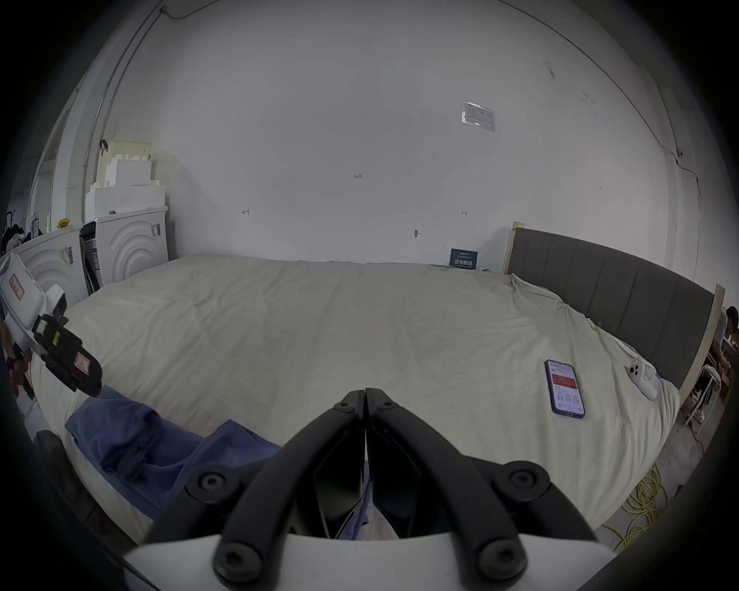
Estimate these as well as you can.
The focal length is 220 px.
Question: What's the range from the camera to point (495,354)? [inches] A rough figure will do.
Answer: 16 inches

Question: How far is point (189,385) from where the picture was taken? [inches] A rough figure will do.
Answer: 10 inches

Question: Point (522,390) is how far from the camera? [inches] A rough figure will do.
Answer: 12 inches

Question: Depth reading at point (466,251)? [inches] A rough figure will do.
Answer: 47 inches

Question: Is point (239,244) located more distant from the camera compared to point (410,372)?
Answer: yes

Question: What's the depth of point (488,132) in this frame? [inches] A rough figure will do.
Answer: 37 inches

